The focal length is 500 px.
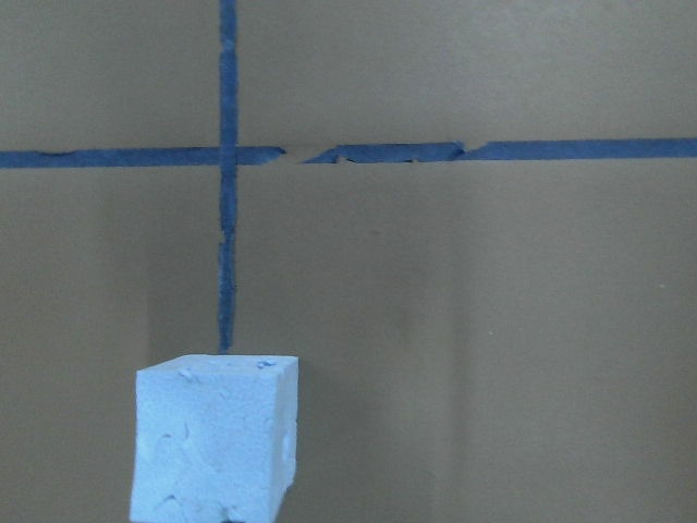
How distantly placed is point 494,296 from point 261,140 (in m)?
0.15

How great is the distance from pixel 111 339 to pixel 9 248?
7.9 cm

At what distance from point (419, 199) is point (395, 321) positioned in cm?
6.5

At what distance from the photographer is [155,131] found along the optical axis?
0.911 feet

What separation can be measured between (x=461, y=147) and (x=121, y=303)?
201 mm

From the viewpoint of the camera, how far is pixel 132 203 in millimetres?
277

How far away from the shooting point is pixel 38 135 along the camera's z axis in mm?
283

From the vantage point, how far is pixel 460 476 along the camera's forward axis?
0.26 m

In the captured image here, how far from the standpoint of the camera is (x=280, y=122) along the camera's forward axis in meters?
0.27

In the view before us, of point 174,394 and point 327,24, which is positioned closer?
point 174,394

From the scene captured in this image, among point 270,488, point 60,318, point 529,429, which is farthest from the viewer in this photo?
point 60,318

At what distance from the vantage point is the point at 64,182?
0.28 m

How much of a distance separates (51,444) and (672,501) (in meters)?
0.32

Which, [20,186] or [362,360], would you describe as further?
[20,186]

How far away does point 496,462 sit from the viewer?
255 millimetres

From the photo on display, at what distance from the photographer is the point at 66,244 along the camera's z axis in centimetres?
27.9

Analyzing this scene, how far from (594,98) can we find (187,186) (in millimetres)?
220

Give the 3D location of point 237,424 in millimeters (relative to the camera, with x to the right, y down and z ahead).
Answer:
(-45, 66, 202)

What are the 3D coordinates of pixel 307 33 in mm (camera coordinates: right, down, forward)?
(-23, -123, 274)

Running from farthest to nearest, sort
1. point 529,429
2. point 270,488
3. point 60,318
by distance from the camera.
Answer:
1. point 60,318
2. point 529,429
3. point 270,488

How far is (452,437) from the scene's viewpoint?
0.26 metres

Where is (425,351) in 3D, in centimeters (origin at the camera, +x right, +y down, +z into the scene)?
(3.9, 4.7, 26.0)
